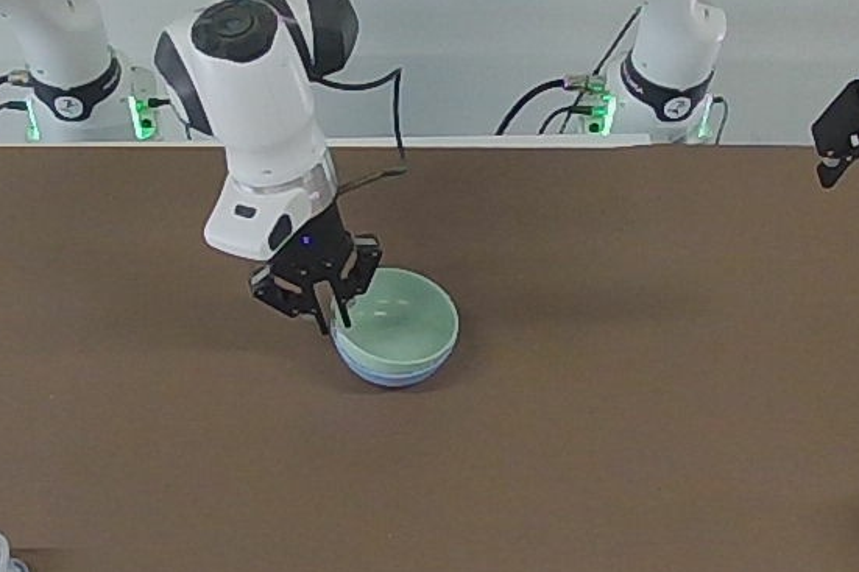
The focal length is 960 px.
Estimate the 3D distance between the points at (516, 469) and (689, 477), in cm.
17.7
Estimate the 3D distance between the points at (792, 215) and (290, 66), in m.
0.734
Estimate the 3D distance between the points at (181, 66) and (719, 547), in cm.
67.4
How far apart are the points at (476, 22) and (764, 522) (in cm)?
121.2
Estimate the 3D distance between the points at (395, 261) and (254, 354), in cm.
20.9
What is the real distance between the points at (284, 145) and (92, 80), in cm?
59.9
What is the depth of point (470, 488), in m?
0.968
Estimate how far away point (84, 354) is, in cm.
105.3
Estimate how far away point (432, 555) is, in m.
0.924
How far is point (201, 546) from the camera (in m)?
0.925
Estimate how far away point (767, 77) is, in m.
1.978
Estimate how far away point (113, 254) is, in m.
1.135
